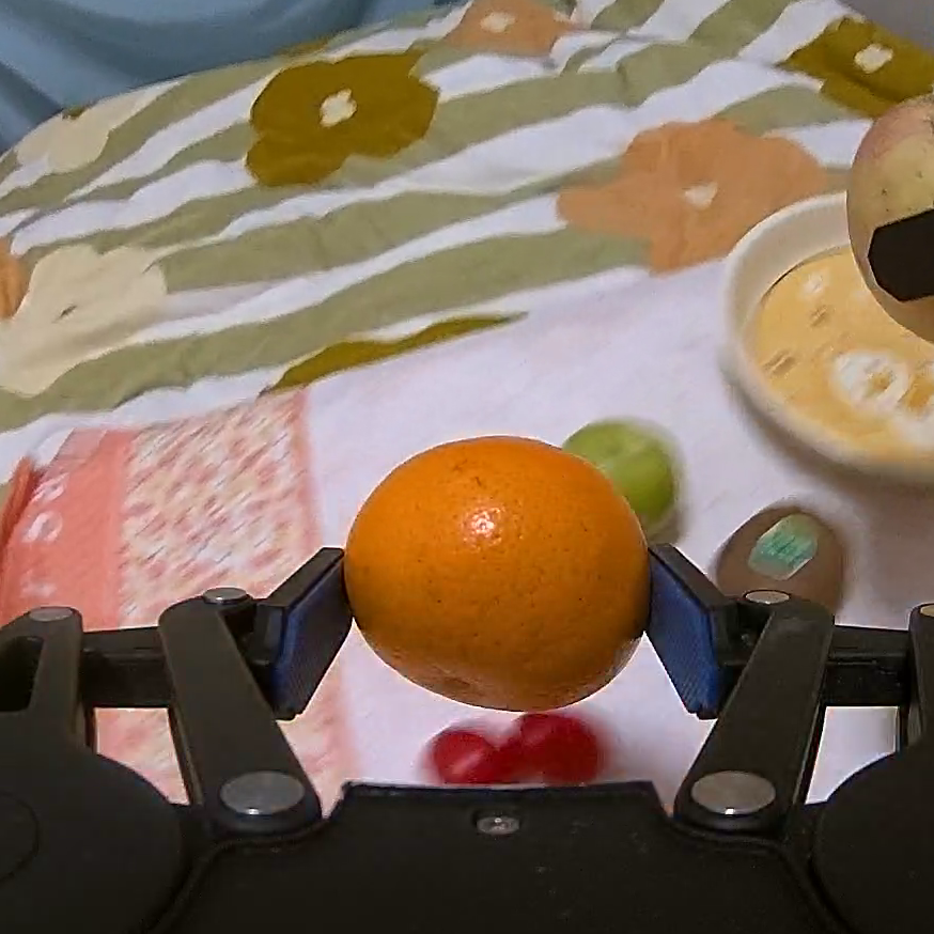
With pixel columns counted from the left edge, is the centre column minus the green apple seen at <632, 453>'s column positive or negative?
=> negative
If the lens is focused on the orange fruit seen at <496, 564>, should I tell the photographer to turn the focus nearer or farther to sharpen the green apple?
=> farther
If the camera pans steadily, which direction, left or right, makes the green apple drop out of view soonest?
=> left
